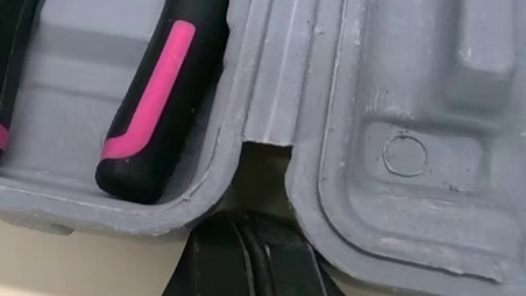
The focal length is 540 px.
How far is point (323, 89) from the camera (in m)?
0.089
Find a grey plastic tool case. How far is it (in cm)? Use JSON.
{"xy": [428, 33], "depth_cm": 10.0}
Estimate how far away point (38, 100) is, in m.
0.105
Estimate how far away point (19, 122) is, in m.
0.104
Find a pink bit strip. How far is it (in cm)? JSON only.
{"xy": [123, 146], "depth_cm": 8.9}
